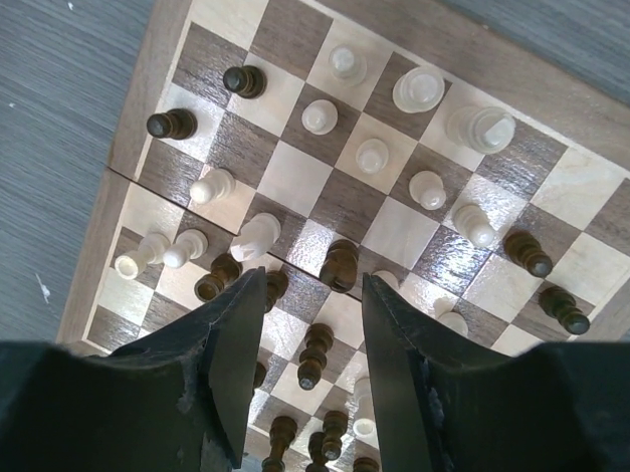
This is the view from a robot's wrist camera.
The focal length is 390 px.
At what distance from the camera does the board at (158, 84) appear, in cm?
roughly 19.6cm

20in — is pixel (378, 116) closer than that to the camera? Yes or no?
yes

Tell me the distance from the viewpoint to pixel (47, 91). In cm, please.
roughly 23.3cm

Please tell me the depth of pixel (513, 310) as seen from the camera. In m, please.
roughly 0.205m

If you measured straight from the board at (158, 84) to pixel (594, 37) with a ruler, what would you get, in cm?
roughly 21.2cm

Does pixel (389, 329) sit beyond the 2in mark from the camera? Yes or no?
yes

